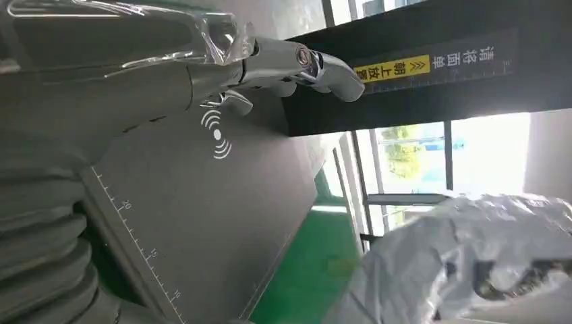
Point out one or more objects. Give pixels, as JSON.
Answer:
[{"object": "parcel", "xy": [466, 264]}]

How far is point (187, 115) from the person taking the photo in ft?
0.984

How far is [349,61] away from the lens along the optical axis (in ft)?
1.305

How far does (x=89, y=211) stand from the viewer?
213 mm
